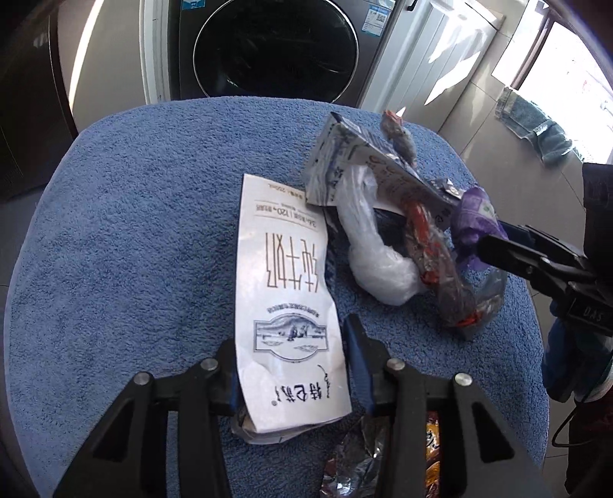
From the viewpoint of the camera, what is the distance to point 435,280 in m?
0.127

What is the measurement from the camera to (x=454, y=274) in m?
0.123

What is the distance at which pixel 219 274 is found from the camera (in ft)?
0.456

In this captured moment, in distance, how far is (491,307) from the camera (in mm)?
134

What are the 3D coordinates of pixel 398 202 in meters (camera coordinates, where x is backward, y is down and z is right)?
(-0.137, -0.035, 0.060)

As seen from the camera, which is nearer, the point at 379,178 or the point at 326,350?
the point at 326,350

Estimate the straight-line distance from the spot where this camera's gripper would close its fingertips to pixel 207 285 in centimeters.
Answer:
6.1

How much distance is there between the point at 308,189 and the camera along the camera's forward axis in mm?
134

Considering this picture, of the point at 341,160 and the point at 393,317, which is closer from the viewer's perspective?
the point at 341,160

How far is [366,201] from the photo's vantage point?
121mm

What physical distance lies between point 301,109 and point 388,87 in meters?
0.642

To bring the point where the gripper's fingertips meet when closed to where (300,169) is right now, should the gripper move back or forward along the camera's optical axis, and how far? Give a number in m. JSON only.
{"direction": "forward", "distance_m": 0.066}

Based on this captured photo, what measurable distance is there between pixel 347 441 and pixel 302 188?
0.183m

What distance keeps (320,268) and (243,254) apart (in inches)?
1.54

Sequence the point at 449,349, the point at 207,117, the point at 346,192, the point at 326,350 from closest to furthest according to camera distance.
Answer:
the point at 326,350, the point at 346,192, the point at 449,349, the point at 207,117

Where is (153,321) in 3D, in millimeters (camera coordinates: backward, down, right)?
(-115, 38, -89)

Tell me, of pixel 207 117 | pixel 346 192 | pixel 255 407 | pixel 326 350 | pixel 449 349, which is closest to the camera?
pixel 255 407

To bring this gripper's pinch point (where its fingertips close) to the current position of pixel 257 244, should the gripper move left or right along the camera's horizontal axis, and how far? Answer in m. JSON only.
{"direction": "left", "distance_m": 0.021}

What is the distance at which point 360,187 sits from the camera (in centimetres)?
11.9

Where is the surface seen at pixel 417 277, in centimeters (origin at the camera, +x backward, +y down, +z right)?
(-12.7, 1.2, 6.7)

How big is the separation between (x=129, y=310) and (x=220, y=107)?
0.242 meters

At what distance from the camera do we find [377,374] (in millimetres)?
75

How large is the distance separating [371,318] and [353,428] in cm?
7.2

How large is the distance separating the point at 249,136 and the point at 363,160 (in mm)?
144

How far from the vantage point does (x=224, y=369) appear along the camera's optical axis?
77 millimetres

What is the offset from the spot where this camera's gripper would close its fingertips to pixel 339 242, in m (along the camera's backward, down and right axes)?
(-0.026, -0.045, 0.024)
